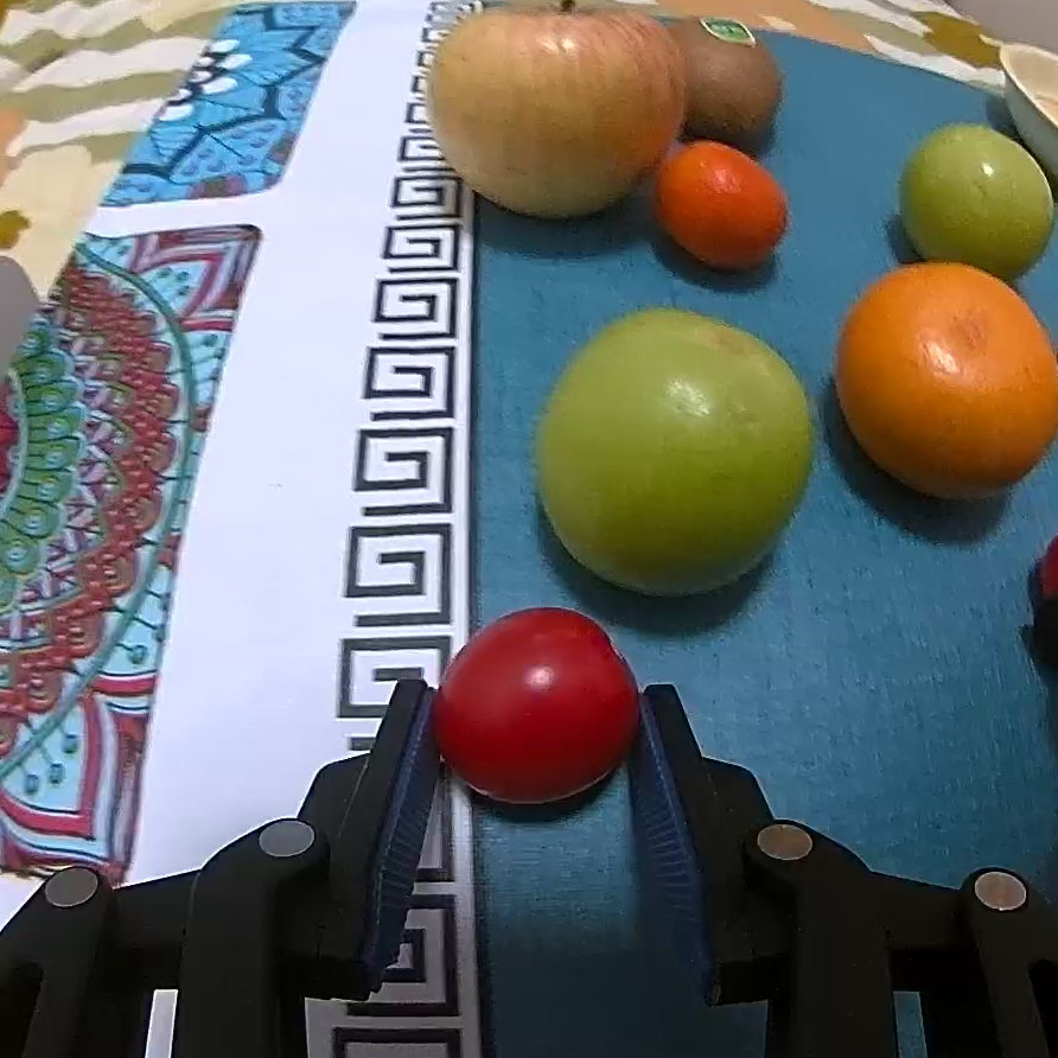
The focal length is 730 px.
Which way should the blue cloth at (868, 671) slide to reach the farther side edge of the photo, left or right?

left

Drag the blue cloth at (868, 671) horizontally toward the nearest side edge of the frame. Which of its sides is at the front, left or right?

right

